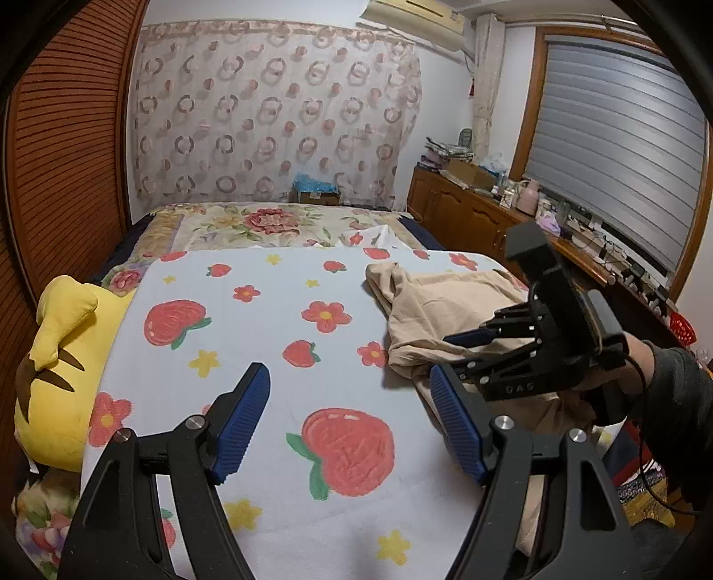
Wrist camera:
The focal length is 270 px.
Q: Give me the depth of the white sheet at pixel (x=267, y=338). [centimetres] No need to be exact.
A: 26
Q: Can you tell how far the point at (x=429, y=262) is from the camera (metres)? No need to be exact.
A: 0.47
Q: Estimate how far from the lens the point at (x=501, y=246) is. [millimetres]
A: 1399
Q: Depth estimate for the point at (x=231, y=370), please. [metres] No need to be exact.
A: 0.22
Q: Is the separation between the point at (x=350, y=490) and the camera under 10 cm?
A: Nope
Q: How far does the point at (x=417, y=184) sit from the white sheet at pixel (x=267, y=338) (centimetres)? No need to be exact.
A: 223
